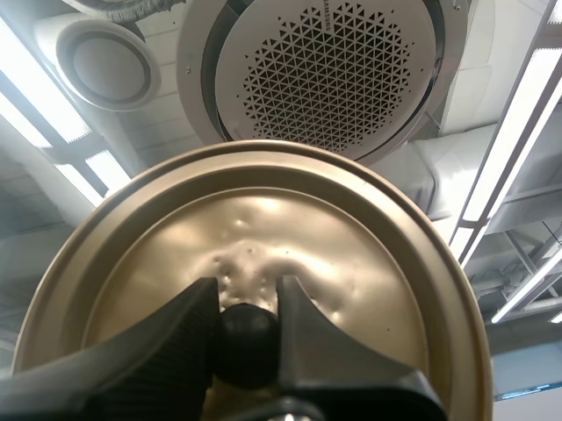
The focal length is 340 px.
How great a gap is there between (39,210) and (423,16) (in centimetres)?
331.7

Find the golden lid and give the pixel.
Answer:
(351, 246)

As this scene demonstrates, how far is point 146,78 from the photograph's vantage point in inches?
47.92

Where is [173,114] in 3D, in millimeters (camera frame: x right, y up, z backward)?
(-790, 661, -2362)

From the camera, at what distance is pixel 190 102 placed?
1206 mm

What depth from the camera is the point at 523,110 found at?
1442 millimetres

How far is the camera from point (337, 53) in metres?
1.103

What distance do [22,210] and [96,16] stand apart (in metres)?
2.624

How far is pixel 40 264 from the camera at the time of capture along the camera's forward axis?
2210mm

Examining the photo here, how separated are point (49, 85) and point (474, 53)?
1.666 meters

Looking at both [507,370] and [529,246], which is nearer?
[529,246]

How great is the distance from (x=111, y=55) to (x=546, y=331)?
607.1cm

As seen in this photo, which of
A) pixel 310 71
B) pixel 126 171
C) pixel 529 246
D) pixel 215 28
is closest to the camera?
pixel 215 28

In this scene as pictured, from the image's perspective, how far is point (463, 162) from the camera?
203.4cm

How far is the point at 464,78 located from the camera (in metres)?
1.697

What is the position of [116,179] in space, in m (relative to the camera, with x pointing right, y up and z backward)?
(-0.719, 0.127, -1.429)

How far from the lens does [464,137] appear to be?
7.052ft

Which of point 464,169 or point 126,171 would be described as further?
point 464,169
